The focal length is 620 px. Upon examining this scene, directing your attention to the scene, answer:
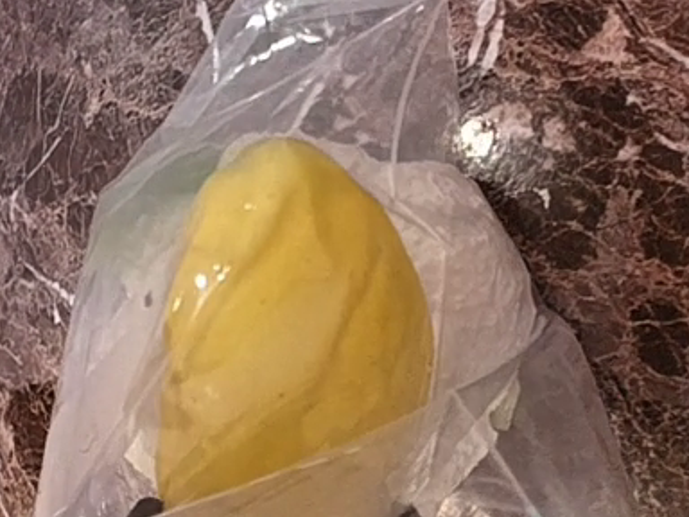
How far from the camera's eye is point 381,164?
16.9 centimetres

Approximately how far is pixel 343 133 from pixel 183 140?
8.0cm

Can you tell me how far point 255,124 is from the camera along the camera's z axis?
207 millimetres

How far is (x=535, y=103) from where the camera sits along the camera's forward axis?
0.157 m

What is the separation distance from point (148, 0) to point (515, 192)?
0.197 m

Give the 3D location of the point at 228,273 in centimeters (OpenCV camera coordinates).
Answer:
(-1.4, 0.2, 7.6)

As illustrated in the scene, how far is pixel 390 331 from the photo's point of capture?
0.276 feet

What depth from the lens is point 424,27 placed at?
0.174 m

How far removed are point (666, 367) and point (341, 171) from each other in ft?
0.336

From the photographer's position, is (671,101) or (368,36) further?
(368,36)

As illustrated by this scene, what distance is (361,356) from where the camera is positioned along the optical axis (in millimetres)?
81

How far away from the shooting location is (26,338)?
0.309 metres

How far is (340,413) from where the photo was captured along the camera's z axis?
3.13 inches

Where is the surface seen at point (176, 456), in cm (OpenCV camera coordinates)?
(-2.2, 2.8, 8.0)

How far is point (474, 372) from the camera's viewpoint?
0.483 feet

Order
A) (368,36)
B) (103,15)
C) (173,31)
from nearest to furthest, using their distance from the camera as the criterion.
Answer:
(368,36) < (173,31) < (103,15)

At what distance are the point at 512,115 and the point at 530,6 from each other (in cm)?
3.2

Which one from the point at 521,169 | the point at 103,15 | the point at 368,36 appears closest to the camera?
the point at 521,169

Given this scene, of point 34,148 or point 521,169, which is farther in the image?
point 34,148

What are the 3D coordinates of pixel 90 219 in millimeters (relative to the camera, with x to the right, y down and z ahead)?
(-120, -17, 273)

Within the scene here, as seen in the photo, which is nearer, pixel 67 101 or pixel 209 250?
pixel 209 250

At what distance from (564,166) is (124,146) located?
7.55 inches

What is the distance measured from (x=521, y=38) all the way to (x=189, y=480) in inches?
5.53
